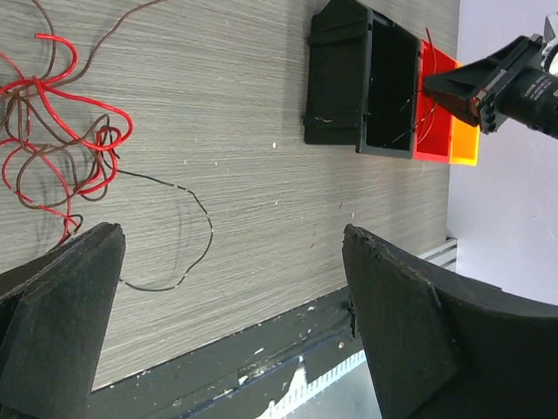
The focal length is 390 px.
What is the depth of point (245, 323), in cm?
40.5
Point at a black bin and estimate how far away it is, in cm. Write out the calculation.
Location: (364, 56)
Edges: (356, 151), (367, 7)
Apparent size = sqrt((367 - 356)^2 + (151 - 7)^2) = 144 px
Actual size ≈ 14.0 cm
Distance from the camera = focal length * actual size / apparent size = 390 * 14.0 / 144 = 37.9 cm
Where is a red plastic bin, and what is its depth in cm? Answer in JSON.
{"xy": [433, 132], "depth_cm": 55.1}
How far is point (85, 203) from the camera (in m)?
0.28
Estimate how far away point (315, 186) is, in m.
0.47
